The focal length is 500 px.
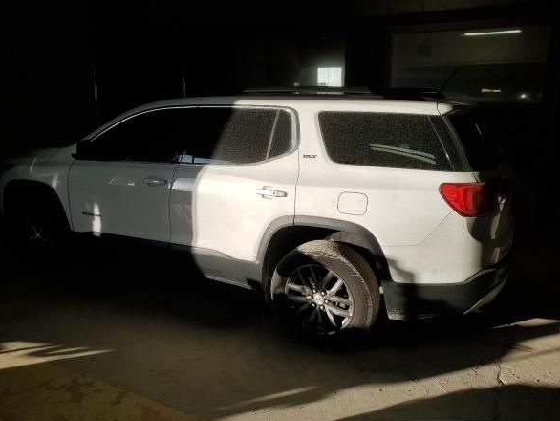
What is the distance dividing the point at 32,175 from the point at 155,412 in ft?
9.72

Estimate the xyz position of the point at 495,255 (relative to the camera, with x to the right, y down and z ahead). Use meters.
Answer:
(1.45, 0.31, 3.42)

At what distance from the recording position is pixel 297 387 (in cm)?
324

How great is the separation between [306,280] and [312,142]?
3.31 feet

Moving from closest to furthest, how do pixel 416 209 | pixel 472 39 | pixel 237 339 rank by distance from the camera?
pixel 416 209 < pixel 237 339 < pixel 472 39

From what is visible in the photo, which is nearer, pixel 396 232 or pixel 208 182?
pixel 396 232

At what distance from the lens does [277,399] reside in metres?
3.12

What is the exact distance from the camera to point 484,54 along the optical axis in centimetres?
740

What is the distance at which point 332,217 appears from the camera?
3.48m

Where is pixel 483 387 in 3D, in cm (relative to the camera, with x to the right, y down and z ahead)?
(131, 114, 325)

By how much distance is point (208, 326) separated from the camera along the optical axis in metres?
4.07

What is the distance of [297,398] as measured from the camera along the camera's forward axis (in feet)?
10.3

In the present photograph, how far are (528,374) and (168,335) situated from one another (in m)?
2.60

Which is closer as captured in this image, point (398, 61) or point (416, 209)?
point (416, 209)

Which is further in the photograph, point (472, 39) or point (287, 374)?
point (472, 39)

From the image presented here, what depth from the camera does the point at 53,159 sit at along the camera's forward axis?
4832 millimetres

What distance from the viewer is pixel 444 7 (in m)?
6.89

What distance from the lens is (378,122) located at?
11.3 feet

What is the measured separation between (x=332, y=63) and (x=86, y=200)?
20.8 feet

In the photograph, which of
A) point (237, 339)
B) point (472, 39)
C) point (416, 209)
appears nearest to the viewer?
point (416, 209)

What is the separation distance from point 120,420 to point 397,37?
671 centimetres

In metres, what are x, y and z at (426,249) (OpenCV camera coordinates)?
(0.95, 0.25, 3.28)

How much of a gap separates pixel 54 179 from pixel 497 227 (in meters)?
3.84
